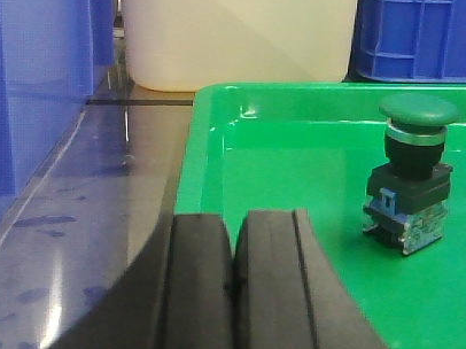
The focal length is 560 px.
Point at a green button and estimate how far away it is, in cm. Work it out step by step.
Location: (420, 109)
Edges: (380, 109), (457, 109)
Apparent span = 457 - 380 = 77 px
Physical span ~ 3.7 cm
Depth = focal length * physical span / apparent span = 560 * 3.7 / 77 = 26.9 cm
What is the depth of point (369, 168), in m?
0.392
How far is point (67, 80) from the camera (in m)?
0.441
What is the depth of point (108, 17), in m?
0.556
